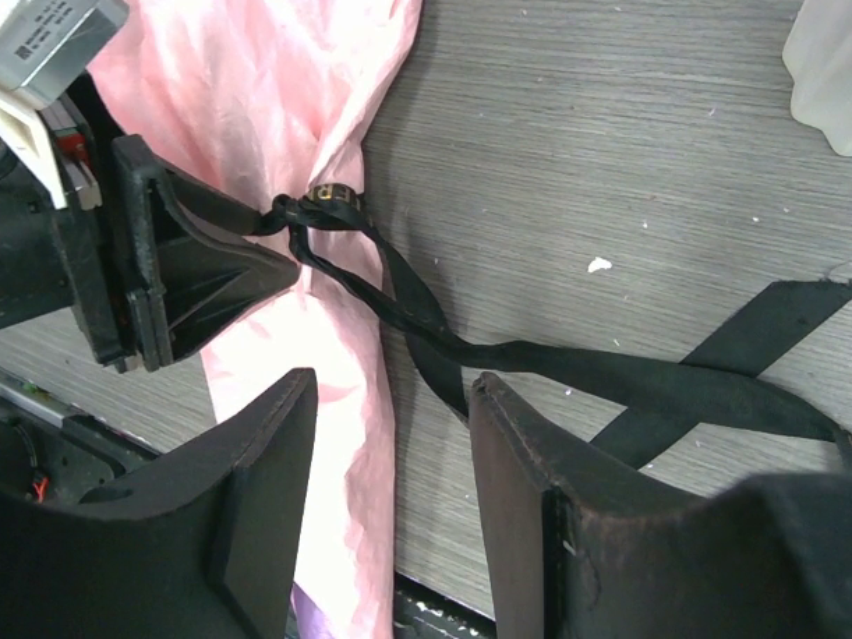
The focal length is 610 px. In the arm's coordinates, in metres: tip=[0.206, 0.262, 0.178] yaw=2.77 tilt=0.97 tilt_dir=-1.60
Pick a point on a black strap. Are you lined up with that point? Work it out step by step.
Black strap: pixel (702, 391)
Going straight down, the gripper lands at: (539, 353)
Offset right in the image ≈ 0.071 m
Offset up in the image ≈ -0.015 m
Image right, in the arm's axes = (cos(yaw), sin(yaw)) = (cos(2.77), sin(2.77)) = (-0.932, 0.363)
Image up, in the arm's axes = (-sin(yaw), cos(yaw)) = (-0.363, -0.932)
Move = offset right * image right + offset up * image up = 0.071 * (-0.932, 0.363) + (-0.015) * (-0.363, -0.932) = (-0.061, 0.040) m
Target = tip + move = (0.206, 0.262) + (-0.061, 0.040) = (0.145, 0.302) m
Length of the move = sqrt((-0.061)^2 + 0.040^2) = 0.073 m
Lined up (within 0.02 m)? 0.073 >= 0.02, so no
